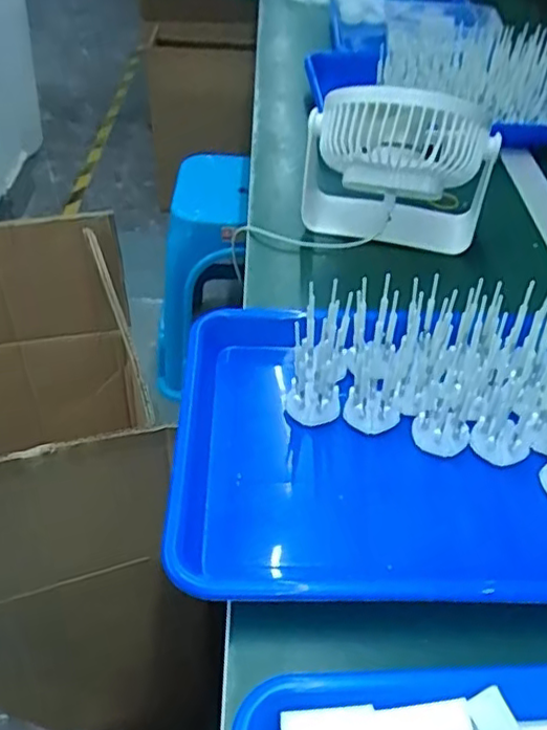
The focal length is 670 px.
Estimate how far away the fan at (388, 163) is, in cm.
62.7
